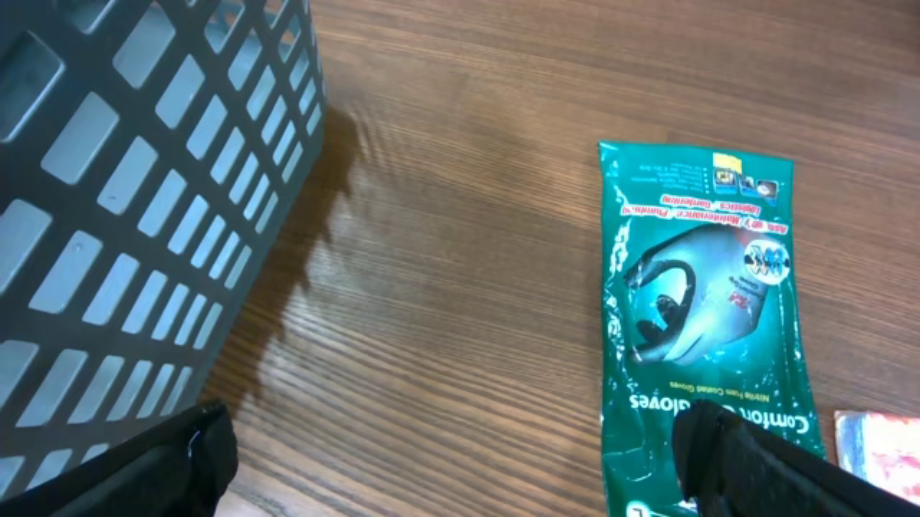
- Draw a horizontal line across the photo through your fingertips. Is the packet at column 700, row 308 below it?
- No.
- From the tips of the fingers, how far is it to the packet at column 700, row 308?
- Looks like 258 mm.
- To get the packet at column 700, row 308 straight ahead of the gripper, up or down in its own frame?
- Move down.
